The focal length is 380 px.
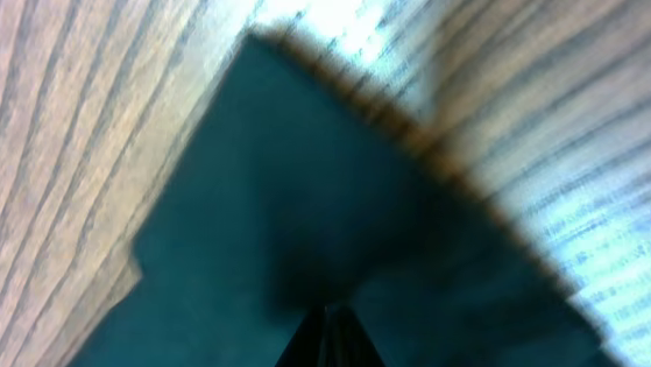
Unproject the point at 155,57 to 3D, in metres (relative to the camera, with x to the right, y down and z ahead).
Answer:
(-0.045, -0.033, 0.101)

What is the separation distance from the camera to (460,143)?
8.9 cm

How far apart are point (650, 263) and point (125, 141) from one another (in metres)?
0.14

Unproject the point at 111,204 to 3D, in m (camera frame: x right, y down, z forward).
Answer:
(-0.070, 0.007, 0.124)

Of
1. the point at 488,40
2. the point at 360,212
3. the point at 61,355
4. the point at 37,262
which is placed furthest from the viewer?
the point at 61,355

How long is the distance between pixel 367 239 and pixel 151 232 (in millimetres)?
71

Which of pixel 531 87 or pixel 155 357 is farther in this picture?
pixel 155 357

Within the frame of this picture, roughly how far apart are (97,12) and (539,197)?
122mm

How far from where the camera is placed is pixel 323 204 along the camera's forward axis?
10.3 centimetres

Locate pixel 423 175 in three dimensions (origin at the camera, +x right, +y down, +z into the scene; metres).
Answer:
(0.024, -0.002, 0.094)

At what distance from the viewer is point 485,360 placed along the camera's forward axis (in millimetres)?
109

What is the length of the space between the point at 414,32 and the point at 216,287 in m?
0.10

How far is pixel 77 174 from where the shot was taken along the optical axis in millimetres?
123

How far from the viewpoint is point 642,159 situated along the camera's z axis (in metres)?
0.08

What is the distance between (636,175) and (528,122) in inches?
1.04

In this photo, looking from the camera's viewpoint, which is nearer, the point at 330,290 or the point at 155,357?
the point at 330,290

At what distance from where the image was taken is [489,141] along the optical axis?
0.09m

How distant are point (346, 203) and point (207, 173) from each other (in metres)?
0.04

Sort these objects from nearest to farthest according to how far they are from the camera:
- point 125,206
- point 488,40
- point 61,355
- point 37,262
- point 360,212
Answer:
1. point 488,40
2. point 360,212
3. point 125,206
4. point 37,262
5. point 61,355

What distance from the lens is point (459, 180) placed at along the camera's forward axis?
9.2cm

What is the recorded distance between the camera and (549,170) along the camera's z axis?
0.283ft

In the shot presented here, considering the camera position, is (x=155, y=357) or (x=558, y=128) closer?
(x=558, y=128)

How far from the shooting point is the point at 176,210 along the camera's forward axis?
0.12 m
